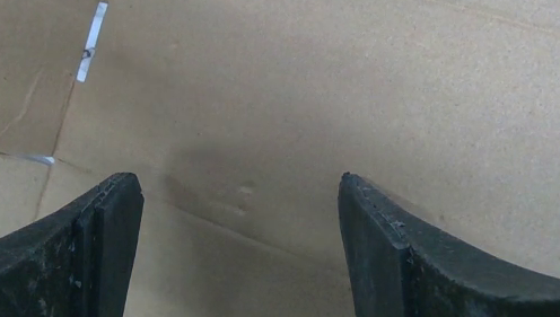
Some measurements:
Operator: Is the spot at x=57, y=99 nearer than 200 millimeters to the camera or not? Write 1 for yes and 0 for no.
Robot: 1
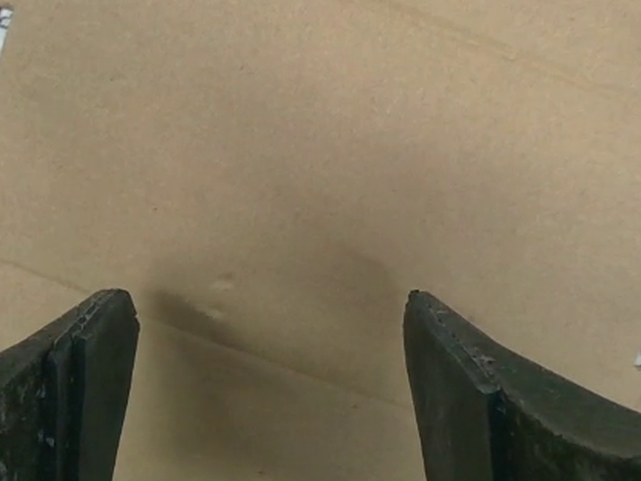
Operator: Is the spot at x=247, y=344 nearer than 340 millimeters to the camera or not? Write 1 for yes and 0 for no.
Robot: 1
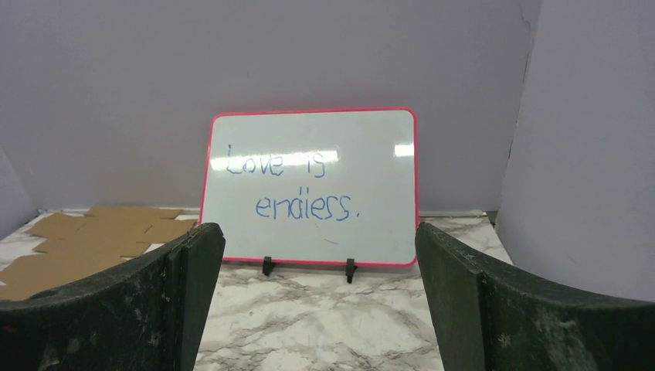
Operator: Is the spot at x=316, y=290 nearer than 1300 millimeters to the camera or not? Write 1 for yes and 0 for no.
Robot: 1
